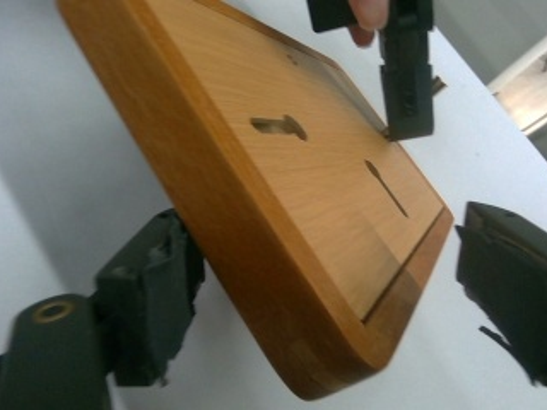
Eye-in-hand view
Prompt: So how much further back is the spot at (245, 374) than the spot at (329, 197), then?
Response: 38 millimetres

Prompt: Between the spot at (168, 332) and the spot at (69, 183), which is at greater depth?
Response: the spot at (69, 183)

Prompt: From where the camera stands, is the spot at (477, 315) or the spot at (23, 277) closer?
Response: the spot at (23, 277)

Prompt: Estimate depth: the spot at (240, 72).
Response: 100 millimetres

Prompt: how far the spot at (23, 277) from the spot at (69, 183)
Response: 36 millimetres

